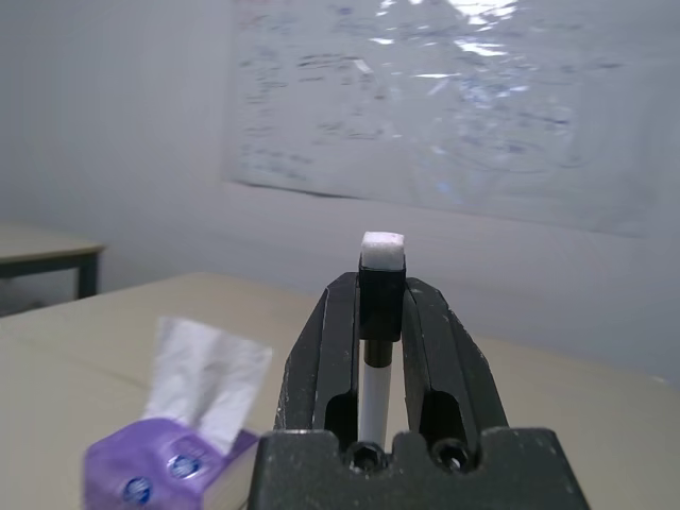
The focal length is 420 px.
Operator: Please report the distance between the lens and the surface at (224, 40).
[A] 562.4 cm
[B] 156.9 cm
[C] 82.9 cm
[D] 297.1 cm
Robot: B
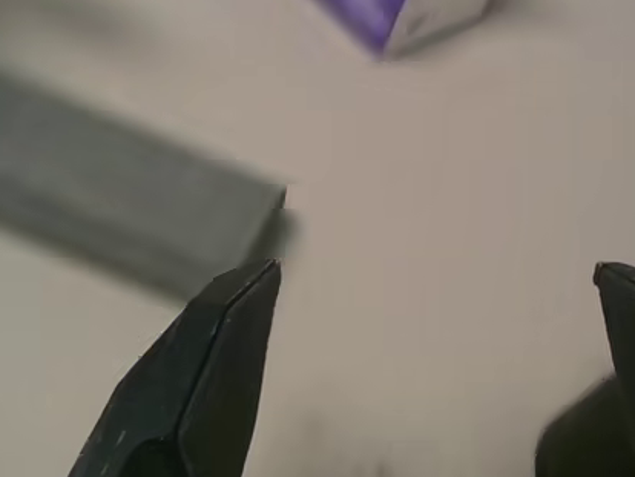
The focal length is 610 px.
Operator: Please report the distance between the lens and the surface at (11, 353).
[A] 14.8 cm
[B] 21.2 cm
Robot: B
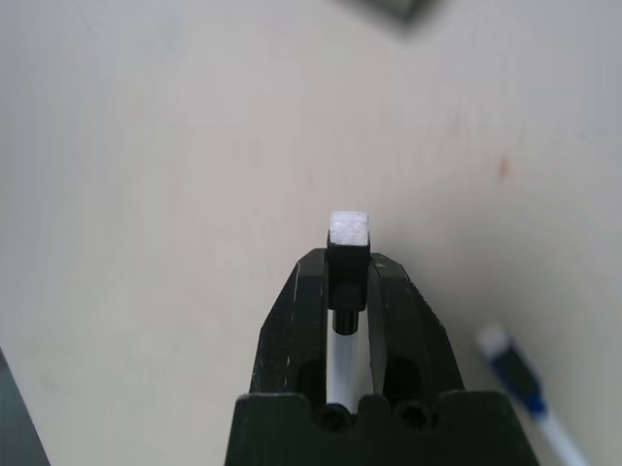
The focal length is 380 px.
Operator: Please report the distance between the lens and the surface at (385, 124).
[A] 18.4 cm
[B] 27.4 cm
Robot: A
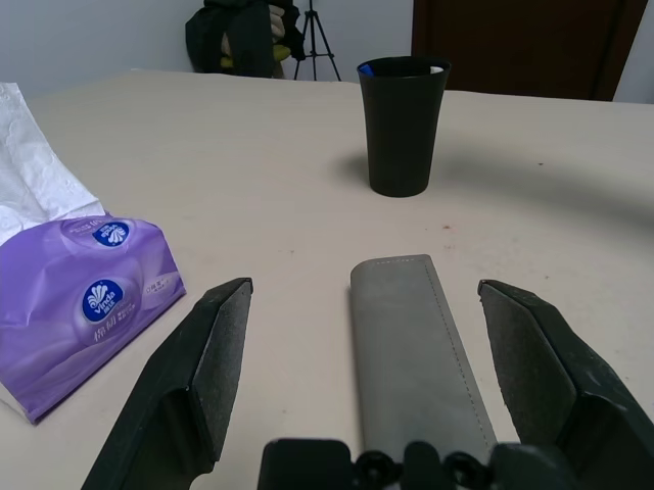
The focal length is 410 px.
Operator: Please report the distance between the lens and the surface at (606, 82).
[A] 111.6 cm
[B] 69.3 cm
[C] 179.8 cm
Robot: C
